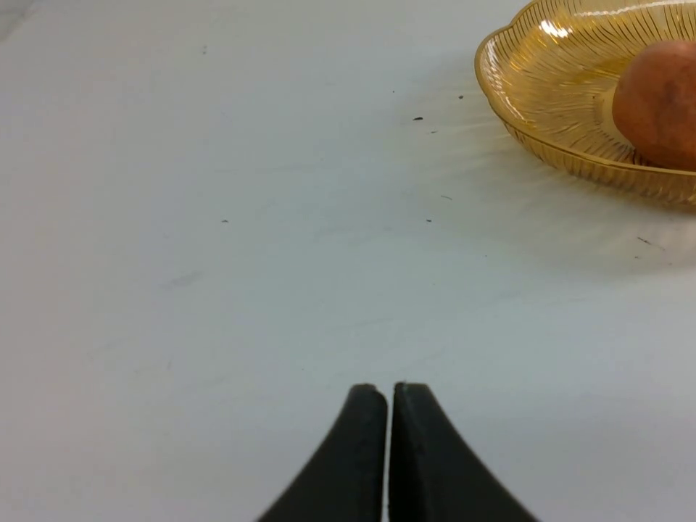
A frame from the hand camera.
Comparing the surface at <217, 145> and the surface at <657, 410>, the smaller distance from the camera belongs to the surface at <657, 410>.
The distance of the surface at <574, 259> from the surface at <657, 410> is about 3.5 in.
The surface at <217, 145> lies at a distance from the surface at <452, 114> of about 6.1 in.
Judging by eye, the surface at <574, 259> is 12.2 in from the camera.
